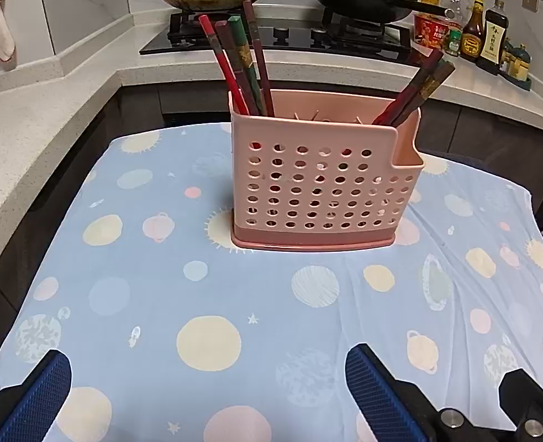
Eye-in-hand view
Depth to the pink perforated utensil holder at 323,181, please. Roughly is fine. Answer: ~296 millimetres.
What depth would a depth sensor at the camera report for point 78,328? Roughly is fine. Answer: ~255 millimetres.
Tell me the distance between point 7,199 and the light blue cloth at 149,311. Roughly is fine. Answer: ~217 millimetres.
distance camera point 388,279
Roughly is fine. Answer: ~332 millimetres.
